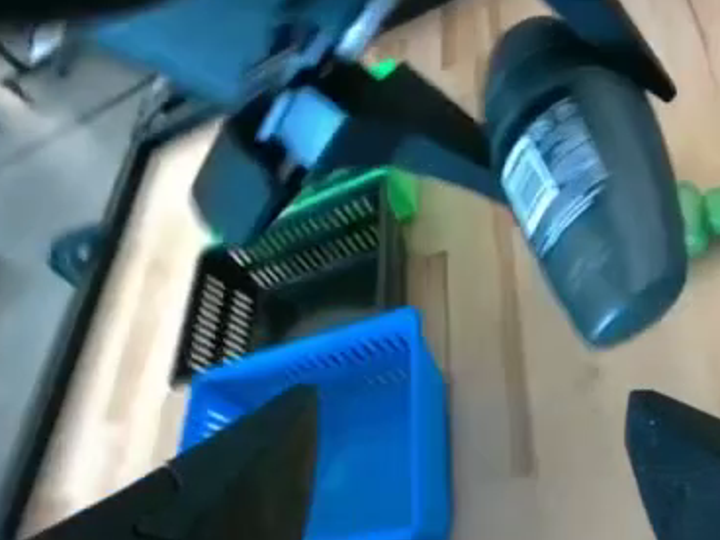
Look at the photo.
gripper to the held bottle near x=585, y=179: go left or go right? right
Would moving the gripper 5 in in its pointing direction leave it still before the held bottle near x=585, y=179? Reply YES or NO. NO
